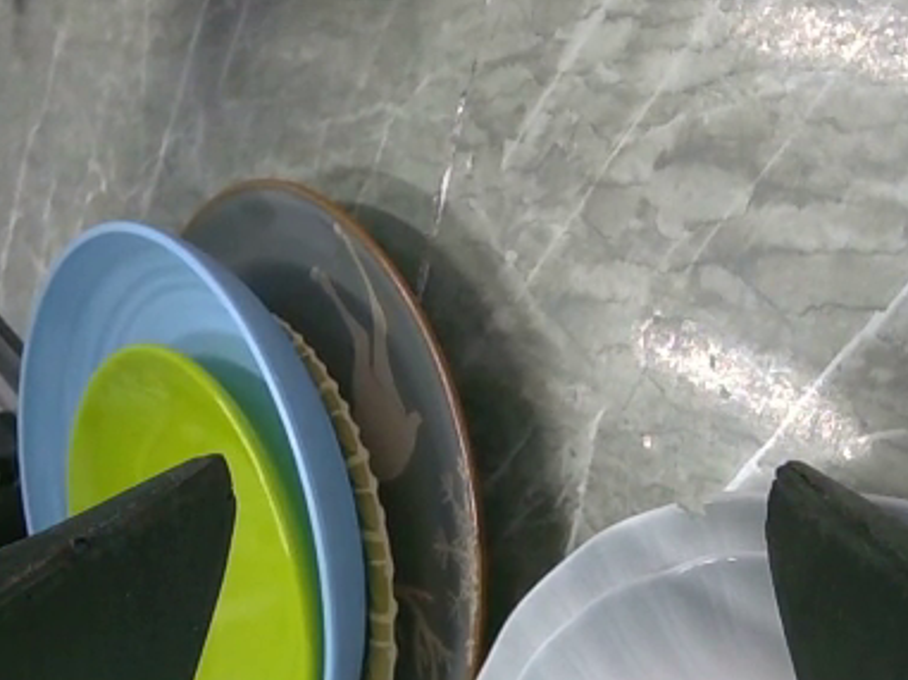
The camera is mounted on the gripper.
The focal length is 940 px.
The gripper lines up with the blue plate @ x=129, y=282 by moving to the left.
Best lateral move for the gripper to clear the lime green plate @ x=156, y=413: right.
Toward the lime green plate @ x=156, y=413, the blue plate @ x=129, y=282 must move in the image in this vertical direction: down.
